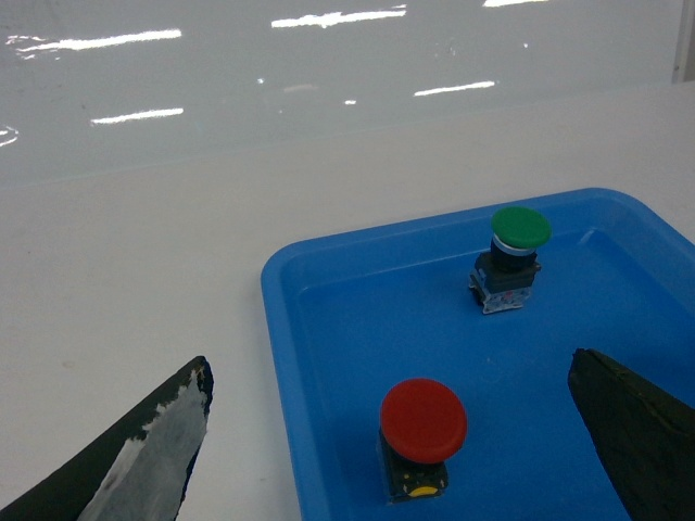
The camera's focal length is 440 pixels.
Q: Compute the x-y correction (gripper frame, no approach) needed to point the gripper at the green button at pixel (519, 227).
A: right 9.5 centimetres / down 4.7 centimetres
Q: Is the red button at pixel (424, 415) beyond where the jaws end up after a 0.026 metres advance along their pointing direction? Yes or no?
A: yes
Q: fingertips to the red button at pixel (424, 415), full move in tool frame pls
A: right 2.0 centimetres / down 8.1 centimetres / forward 5.9 centimetres
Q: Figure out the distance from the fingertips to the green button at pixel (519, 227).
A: roughly 20.9 centimetres
